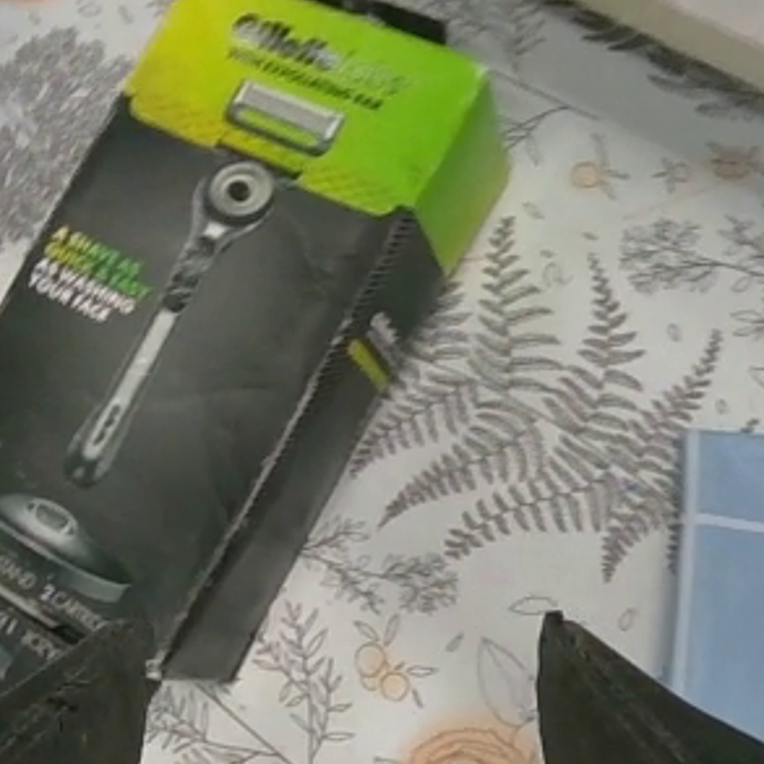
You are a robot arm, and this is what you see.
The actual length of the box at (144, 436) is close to 18.2 centimetres.
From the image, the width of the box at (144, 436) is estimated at 10.5 centimetres.
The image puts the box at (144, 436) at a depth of 27.2 centimetres.
